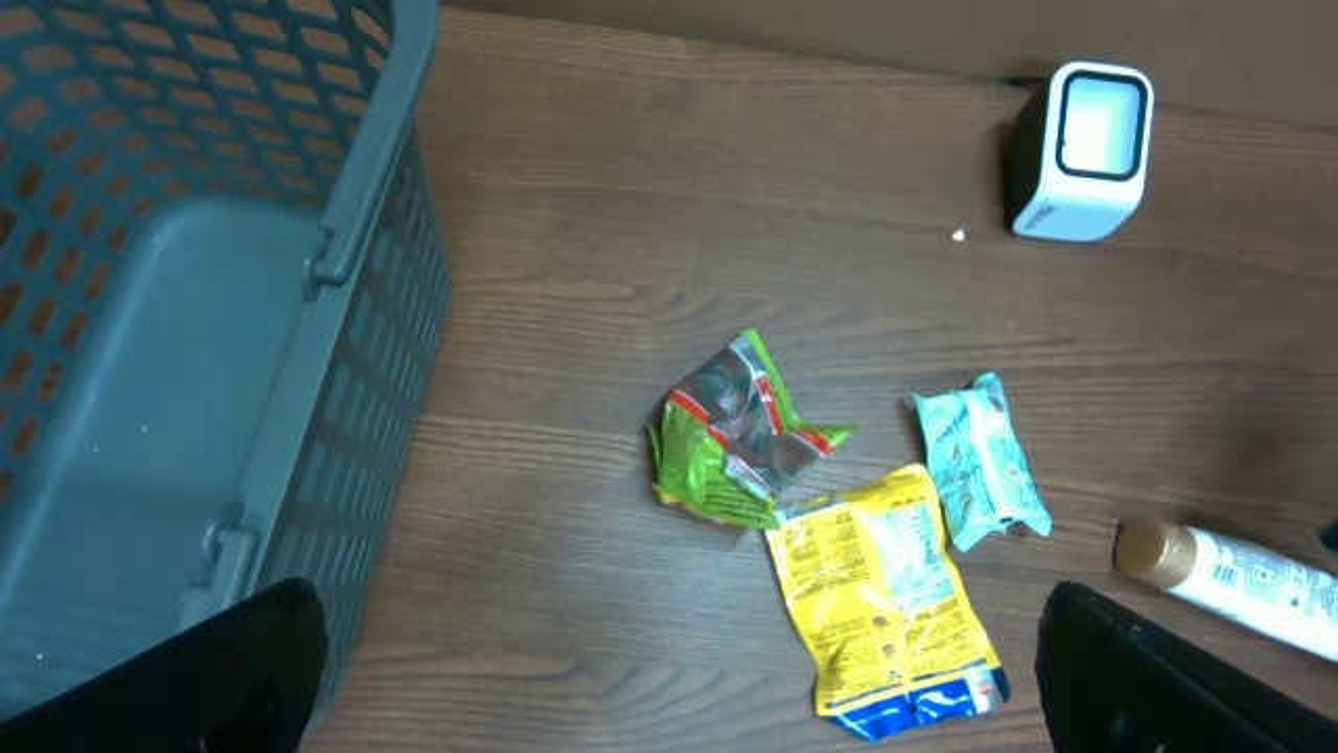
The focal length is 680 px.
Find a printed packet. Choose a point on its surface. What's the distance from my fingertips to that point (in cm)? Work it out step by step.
Where the fingertips would meet: at (666, 618), depth ≈ 9.5 cm
Printed packet: at (736, 446), depth ≈ 47.3 cm
Forward = object depth − fingertip depth = 47.3 − 9.5 = 37.8 cm
Right of the fingertips ≈ 4.5 cm
Down from the fingertips ≈ 1.4 cm
Straight-line distance = √(forward² + right² + down²) = √(37.8² + 4.5² + 1.4²) = 38.1 cm
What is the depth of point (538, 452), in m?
0.508
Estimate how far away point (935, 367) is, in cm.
55.7
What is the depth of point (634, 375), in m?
0.532
